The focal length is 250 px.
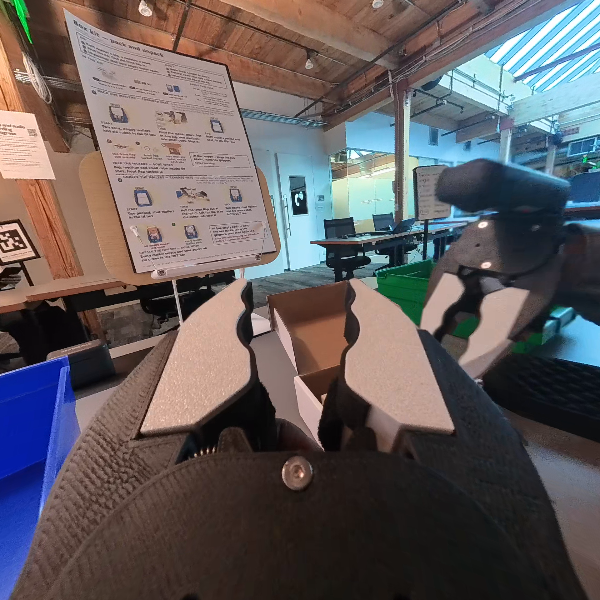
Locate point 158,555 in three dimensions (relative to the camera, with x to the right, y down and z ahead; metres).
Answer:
(-0.022, 0.040, 0.040)

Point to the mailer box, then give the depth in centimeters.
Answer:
(308,327), 36.8 centimeters

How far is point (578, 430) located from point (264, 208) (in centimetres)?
59.4

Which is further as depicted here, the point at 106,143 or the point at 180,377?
the point at 106,143

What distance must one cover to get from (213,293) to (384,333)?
87.62 inches

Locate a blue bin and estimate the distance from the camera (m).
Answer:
(29, 438), 0.263 m

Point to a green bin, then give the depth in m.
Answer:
(406, 285), 0.502 m

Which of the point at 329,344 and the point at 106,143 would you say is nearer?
the point at 329,344

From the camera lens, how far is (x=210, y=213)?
0.518 meters

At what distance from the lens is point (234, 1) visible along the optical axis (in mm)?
2520

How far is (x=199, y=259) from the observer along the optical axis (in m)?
0.499

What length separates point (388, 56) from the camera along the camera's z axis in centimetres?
380.3

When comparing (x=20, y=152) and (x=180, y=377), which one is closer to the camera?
(x=180, y=377)

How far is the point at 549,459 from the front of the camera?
219mm

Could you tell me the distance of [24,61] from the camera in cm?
254.3

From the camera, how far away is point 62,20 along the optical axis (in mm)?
2716

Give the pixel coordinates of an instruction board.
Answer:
(168, 156)

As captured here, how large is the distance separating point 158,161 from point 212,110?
0.179 m

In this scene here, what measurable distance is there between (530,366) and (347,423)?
0.369 meters

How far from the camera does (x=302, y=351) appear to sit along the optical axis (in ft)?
1.071

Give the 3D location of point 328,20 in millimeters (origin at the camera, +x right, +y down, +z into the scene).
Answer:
(348, -3441, 3095)
